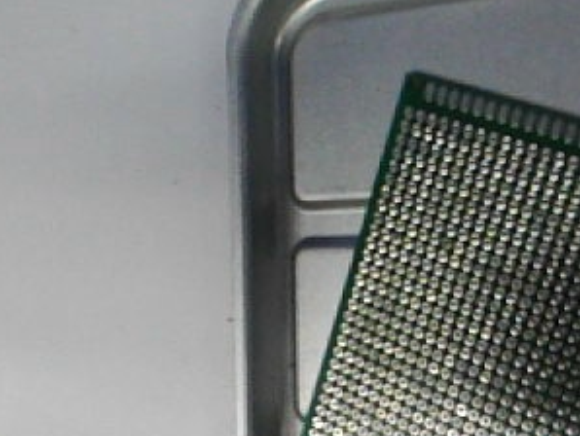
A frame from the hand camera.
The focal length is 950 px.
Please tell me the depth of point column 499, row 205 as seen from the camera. 0.171 m
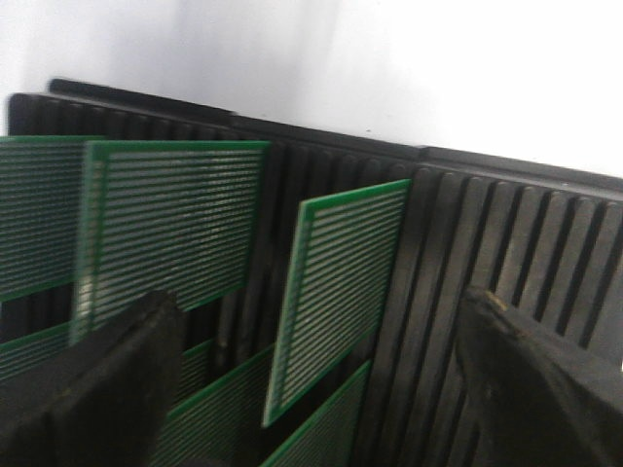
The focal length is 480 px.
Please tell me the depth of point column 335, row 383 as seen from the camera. 0.192 m
